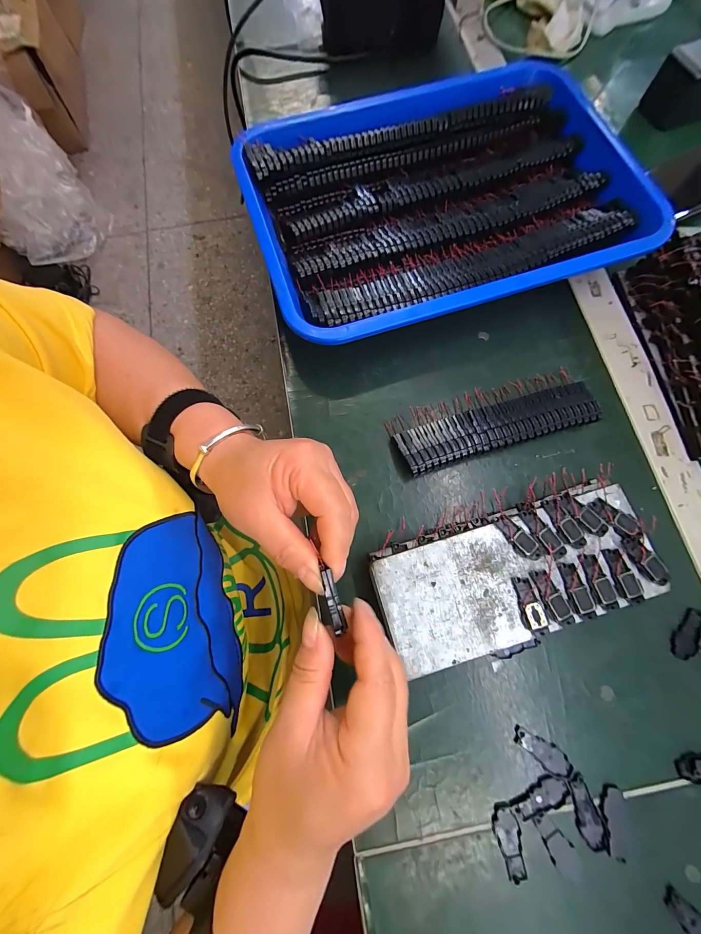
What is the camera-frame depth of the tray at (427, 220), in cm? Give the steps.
Edges: (260, 249), (623, 146)
True size across the view ≈ 37.2 cm
Size in pixels = sqrt((623 - 260)^2 + (249 - 146)^2) = 377 px
Focal length ≈ 340 px
Depth = focal length * true size / size in pixels = 340 * 37.2 / 377 = 33.5 cm
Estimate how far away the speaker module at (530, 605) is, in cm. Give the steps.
Edges: (513, 577), (542, 633)
True size across the view ≈ 4.3 cm
Size in pixels = sqrt((542 - 513)^2 + (633 - 577)^2) = 63 px
Depth = focal length * true size / size in pixels = 340 * 4.3 / 63 = 23.2 cm
